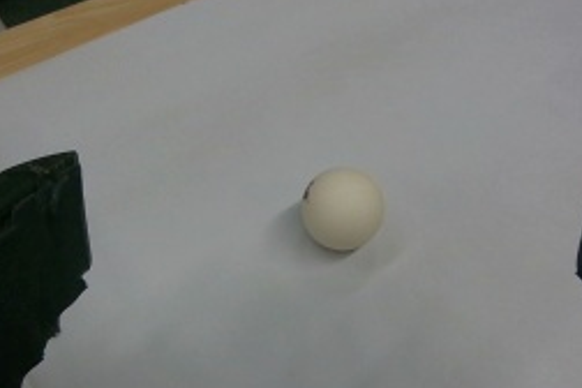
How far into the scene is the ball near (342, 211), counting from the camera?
9.0 in.
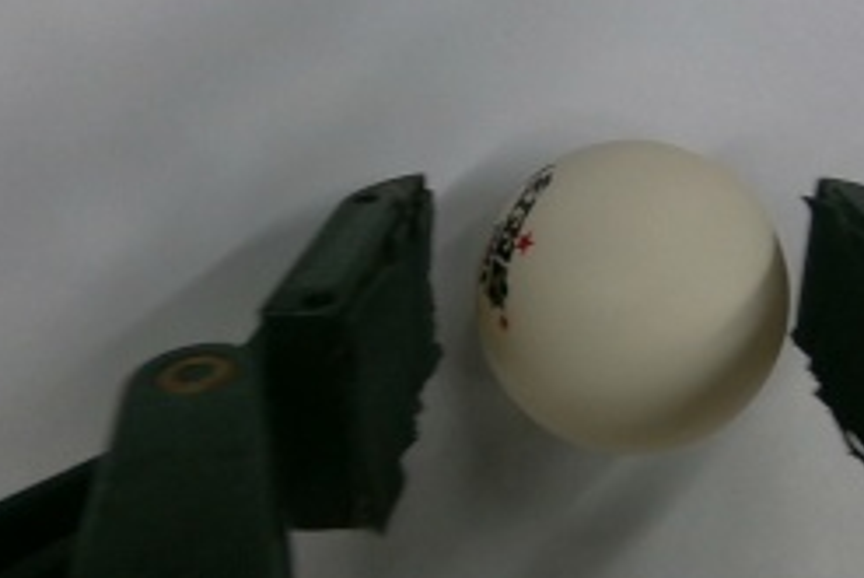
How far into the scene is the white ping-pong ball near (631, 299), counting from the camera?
3.4 in.
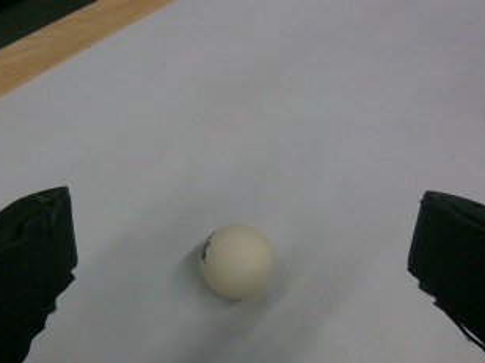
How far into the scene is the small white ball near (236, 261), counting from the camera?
6.7 in.
